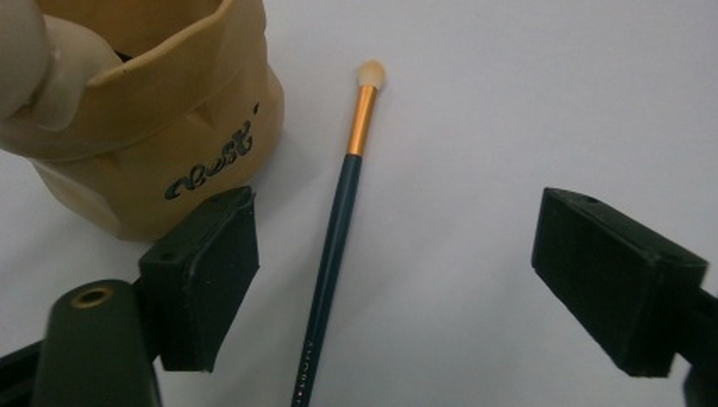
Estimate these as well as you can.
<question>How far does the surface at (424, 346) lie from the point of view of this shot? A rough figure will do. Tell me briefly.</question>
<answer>Estimated at 5 inches.</answer>
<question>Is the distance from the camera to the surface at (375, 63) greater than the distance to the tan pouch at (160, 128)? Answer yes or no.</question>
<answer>yes</answer>
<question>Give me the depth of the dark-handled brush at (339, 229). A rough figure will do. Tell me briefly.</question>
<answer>About 6 inches.</answer>
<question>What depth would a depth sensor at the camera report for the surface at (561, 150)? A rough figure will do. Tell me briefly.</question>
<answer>Around 7 inches.</answer>
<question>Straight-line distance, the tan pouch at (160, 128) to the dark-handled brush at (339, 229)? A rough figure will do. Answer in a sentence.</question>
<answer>It comes to 3 inches.</answer>
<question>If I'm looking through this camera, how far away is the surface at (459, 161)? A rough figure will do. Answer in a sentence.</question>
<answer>I'd say 6 inches.</answer>
